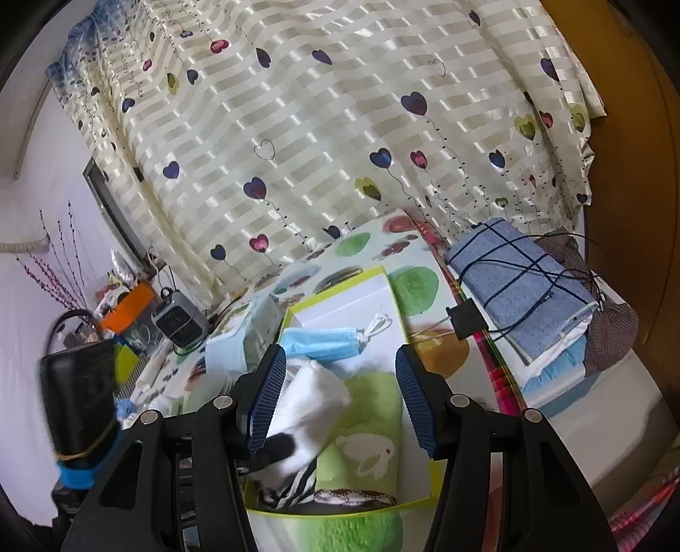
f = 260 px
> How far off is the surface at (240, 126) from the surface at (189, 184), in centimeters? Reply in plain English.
The surface at (189, 184) and the surface at (240, 126) sit about 21.1 centimetres from each other.
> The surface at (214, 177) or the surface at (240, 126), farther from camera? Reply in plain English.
For the surface at (214, 177) versus the surface at (240, 126), the deeper object is the surface at (214, 177).
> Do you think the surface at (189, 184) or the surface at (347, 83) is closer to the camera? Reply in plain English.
Looking at the surface at (189, 184) and the surface at (347, 83), what sits nearer the lens is the surface at (347, 83).
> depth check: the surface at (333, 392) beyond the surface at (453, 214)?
No
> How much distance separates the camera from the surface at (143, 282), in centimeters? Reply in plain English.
The distance from the camera to the surface at (143, 282) is 75.9 centimetres.
